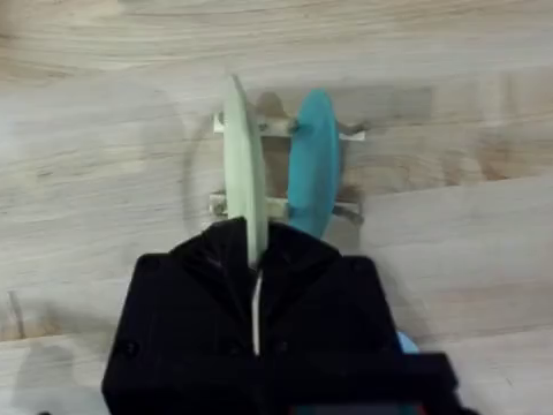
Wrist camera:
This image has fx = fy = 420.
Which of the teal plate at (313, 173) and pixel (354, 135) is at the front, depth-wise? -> The teal plate at (313, 173) is nearer.
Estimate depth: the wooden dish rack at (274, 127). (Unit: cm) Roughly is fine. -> Maybe 35 centimeters.
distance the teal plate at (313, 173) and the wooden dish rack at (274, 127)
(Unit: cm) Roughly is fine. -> Roughly 8 centimeters in a straight line.
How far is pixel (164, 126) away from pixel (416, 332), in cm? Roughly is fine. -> Roughly 29 centimeters.
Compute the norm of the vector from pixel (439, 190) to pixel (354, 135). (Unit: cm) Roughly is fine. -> Straight line: 9 centimeters.
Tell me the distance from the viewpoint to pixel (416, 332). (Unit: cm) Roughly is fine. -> Estimated at 38 centimeters.
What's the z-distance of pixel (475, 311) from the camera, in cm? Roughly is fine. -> About 38 centimeters.
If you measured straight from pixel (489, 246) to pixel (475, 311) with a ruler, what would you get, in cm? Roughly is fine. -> That's roughly 6 centimeters.
